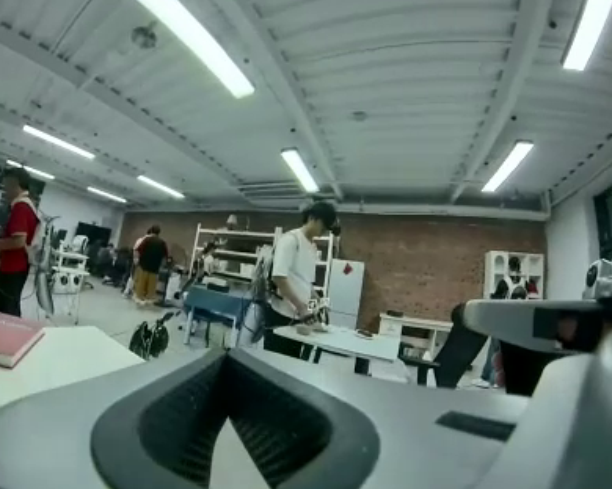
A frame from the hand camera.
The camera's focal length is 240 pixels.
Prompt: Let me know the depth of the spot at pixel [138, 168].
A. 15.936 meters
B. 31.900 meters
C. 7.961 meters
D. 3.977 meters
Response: D

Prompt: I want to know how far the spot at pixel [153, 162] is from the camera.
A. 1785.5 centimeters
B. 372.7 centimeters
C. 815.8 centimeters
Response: B

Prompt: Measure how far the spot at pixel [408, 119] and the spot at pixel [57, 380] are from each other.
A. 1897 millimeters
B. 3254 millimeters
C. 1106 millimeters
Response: B

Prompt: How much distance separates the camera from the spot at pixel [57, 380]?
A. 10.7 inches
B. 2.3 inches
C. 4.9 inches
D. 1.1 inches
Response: A

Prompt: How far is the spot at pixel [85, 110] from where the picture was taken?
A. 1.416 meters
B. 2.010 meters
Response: B

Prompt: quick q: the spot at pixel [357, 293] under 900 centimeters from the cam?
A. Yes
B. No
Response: A

